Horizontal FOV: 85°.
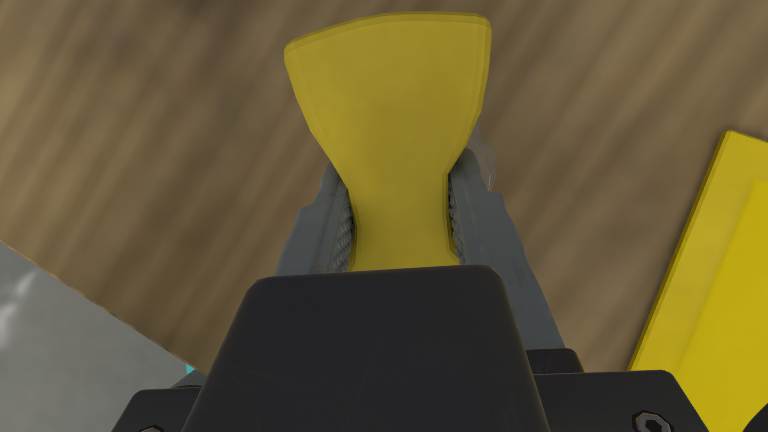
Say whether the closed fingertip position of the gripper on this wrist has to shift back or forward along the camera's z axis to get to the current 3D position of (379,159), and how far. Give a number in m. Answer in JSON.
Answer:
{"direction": "back", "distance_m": 0.030}

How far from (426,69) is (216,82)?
0.521 feet

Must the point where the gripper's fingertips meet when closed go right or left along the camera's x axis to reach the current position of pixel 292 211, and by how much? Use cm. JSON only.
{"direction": "left", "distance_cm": 6.0}

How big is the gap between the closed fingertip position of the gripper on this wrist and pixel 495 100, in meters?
0.10

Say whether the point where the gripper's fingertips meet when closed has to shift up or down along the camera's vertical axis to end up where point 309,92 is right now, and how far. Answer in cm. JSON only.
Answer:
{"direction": "up", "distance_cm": 2.4}

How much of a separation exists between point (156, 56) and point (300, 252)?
0.677ft

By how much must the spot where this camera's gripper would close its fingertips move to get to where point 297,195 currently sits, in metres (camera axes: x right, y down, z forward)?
(-0.057, 0.006, 0.078)

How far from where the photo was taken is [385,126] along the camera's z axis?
0.454ft

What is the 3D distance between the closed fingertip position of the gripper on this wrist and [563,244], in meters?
0.12

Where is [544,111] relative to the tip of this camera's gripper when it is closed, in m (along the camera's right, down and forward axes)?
(0.081, -0.040, 0.064)

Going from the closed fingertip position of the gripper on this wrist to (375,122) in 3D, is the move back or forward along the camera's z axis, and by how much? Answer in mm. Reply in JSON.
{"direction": "back", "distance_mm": 29}

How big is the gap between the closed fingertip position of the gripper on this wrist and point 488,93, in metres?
0.10

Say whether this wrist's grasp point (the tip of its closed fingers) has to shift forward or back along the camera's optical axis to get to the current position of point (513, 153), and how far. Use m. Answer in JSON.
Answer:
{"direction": "forward", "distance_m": 0.067}

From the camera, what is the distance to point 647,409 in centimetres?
5.5

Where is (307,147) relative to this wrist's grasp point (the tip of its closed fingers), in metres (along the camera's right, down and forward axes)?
(-0.051, -0.022, 0.077)

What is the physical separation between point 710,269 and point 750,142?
0.224 feet

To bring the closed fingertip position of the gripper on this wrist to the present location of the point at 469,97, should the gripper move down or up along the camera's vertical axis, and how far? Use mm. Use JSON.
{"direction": "up", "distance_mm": 21}

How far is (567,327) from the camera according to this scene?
0.774ft

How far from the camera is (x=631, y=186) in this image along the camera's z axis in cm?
23.0

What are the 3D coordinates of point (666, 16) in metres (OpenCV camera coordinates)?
(0.150, -0.106, 0.225)
